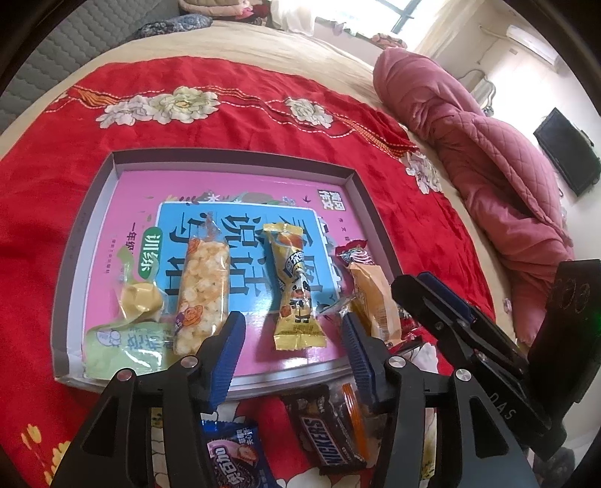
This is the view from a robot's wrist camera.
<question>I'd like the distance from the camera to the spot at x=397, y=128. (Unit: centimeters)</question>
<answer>41.5 cm</answer>
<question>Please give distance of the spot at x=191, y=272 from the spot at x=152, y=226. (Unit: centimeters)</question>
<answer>9.3 cm</answer>
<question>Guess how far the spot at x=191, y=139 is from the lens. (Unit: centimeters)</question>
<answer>24.7 cm</answer>
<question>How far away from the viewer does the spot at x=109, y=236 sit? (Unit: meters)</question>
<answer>0.160 m</answer>
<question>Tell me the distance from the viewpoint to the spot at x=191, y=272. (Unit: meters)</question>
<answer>0.131 m</answer>
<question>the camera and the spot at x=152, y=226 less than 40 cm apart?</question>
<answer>Yes</answer>
